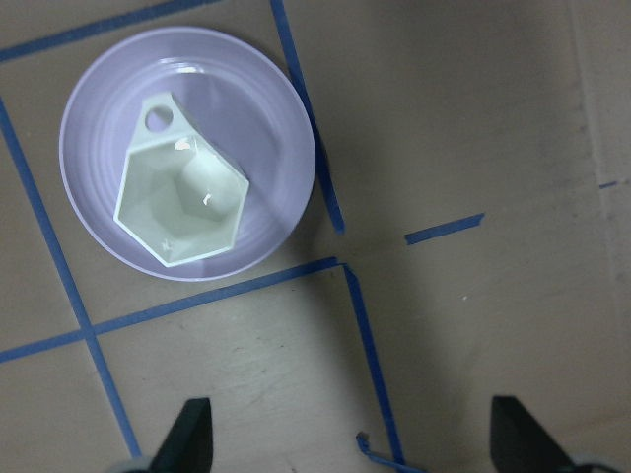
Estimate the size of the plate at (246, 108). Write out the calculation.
Physical span ≈ 19.9 cm
Edge pixels: (59, 153), (314, 153)
Apparent span = 314 − 59 = 255 px
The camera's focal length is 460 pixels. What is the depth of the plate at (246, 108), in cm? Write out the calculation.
Distance = focal length × physical span / apparent span = 460 × 19.9 / 255 = 35.9 cm
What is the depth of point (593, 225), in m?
0.420
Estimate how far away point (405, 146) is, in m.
0.396
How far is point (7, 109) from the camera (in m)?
0.370
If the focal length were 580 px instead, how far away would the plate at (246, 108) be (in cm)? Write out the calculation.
Distance = focal length × physical span / apparent span = 580 × 19.9 / 255 = 45.3 cm
